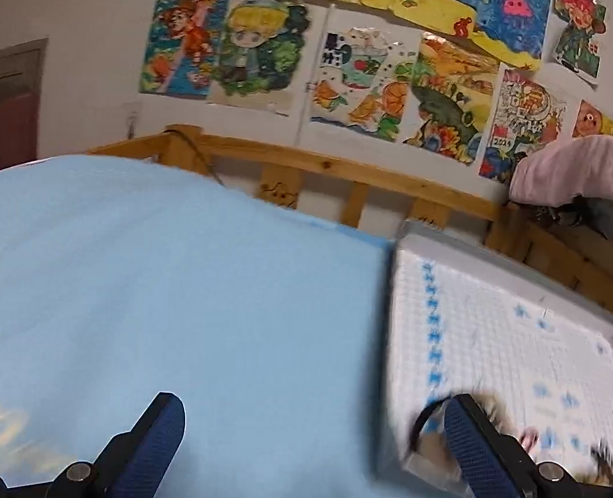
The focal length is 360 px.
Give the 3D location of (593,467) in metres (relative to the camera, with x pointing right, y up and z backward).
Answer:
(0.235, -0.166, -0.180)

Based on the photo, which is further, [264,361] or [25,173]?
[25,173]

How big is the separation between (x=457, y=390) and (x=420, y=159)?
923mm

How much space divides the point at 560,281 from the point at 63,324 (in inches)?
39.20

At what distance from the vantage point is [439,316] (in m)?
0.28

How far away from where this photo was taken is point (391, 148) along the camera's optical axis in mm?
1028

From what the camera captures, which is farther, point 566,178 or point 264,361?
point 566,178

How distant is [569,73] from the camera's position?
33.76 inches

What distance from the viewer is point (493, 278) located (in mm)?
349

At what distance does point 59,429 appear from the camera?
0.12 meters

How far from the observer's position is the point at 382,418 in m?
0.17

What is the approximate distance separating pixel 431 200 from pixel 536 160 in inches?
13.62

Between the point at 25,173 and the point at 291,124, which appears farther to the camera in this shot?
the point at 291,124

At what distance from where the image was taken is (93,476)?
5.9 cm

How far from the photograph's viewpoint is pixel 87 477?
5.8 cm

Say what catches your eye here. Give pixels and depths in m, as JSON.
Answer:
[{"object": "wooden bed rail", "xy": [350, 174], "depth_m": 1.017}, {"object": "light blue bedsheet", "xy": [145, 274], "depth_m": 0.202}]

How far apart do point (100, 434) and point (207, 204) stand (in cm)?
18.7

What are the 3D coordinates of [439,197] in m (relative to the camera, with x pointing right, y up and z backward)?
(0.395, 0.164, -1.022)
